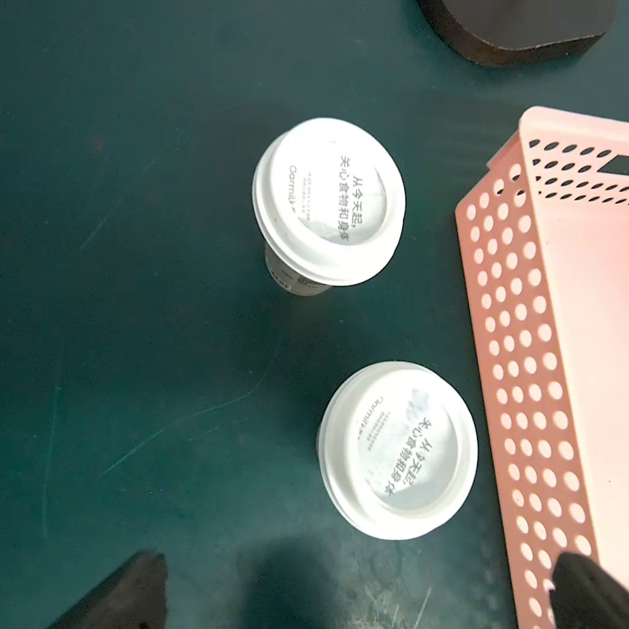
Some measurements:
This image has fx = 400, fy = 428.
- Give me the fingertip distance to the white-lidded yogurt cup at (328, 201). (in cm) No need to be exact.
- 15 cm
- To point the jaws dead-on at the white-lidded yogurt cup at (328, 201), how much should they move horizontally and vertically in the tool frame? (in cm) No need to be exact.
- 2 cm left, then 6 cm up
